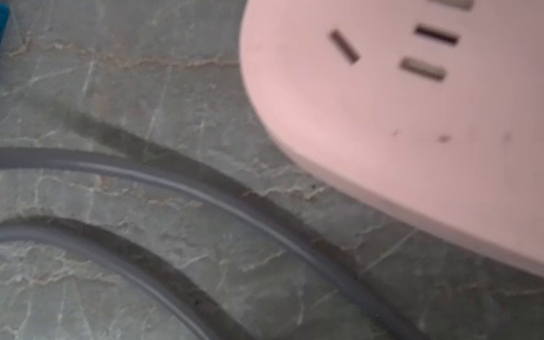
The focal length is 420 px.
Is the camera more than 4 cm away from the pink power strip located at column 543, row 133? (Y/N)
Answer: Y
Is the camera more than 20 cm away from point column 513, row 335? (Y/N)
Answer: N
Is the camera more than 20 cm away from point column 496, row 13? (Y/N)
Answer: N
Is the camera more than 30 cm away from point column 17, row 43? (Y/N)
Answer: N
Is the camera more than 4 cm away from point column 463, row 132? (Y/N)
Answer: Y
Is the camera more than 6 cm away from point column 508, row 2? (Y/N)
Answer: Y
